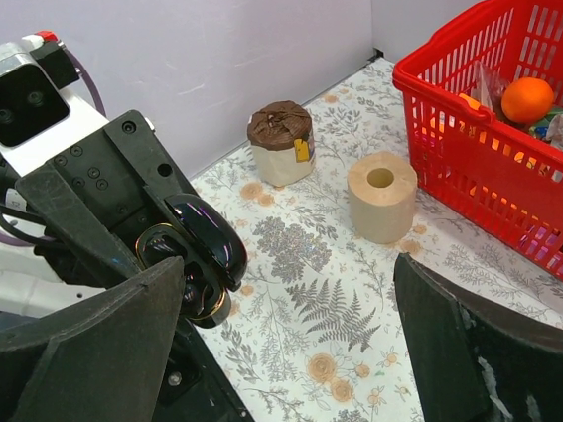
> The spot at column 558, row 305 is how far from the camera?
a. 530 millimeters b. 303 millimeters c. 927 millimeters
a.
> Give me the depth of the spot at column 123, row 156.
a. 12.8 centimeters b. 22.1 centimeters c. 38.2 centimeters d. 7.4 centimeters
b.
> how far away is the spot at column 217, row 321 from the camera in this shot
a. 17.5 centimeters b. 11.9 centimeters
a.
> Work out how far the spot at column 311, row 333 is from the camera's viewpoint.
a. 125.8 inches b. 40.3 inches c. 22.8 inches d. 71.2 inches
c.
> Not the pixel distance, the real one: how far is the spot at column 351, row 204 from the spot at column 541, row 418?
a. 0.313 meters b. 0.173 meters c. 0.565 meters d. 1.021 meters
c.
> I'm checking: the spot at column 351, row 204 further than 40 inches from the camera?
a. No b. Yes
a.
